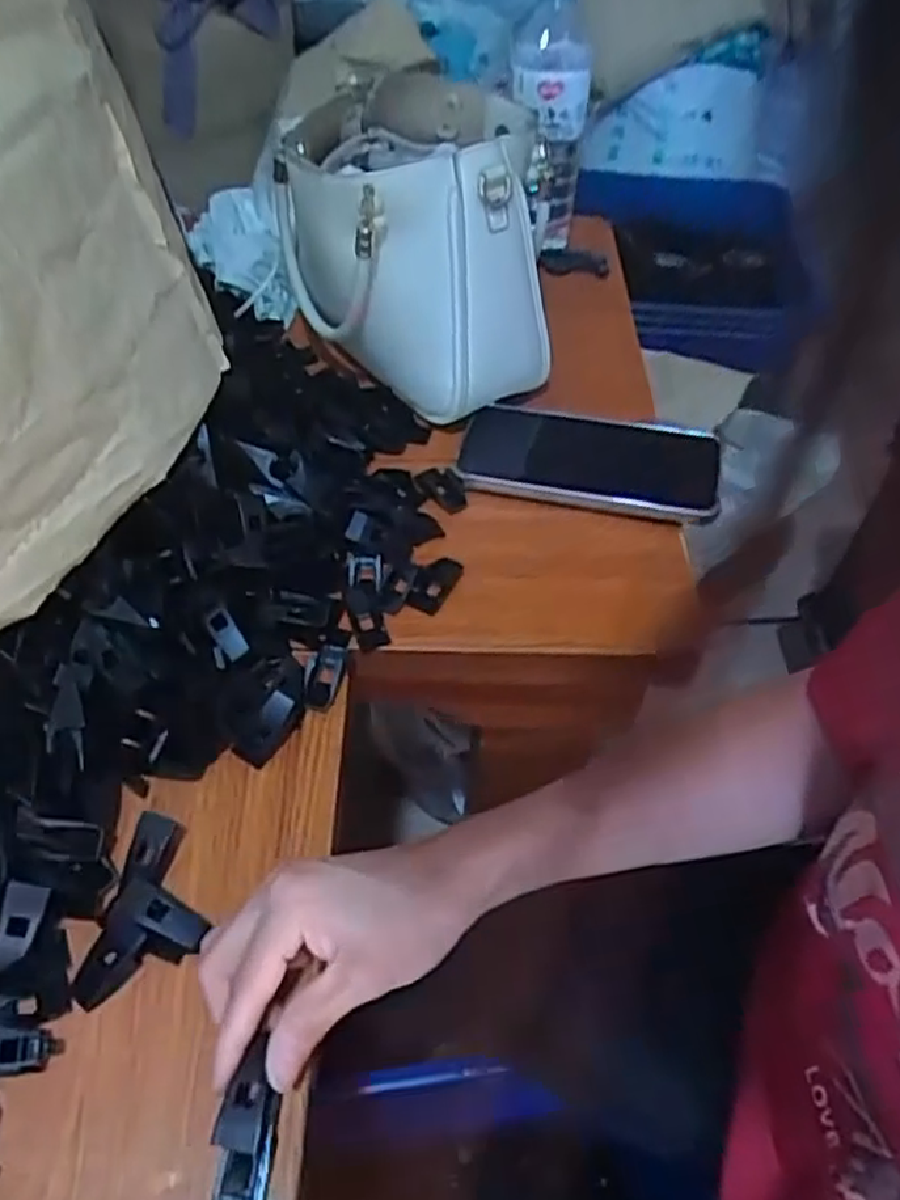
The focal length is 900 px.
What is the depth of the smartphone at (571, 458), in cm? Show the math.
Opposite edges: (461, 443), (720, 479)
Physical size across the line of sight ~ 17.3 cm
Size in pixels = sqrt((720 - 461)**2 + (479 - 443)**2) = 261 px
Depth = focal length * physical size / size in pixels = 900 * 17.3 / 261 = 59.7 cm
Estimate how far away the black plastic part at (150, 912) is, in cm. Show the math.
Opposite edges: (168, 816), (88, 1012)
Physical size across the line of sight ~ 9.5 cm
Size in pixels = sqrt((168 - 88)**2 + (1012 - 816)**2) = 212 px
Depth = focal length * physical size / size in pixels = 900 * 9.5 / 212 = 40.3 cm
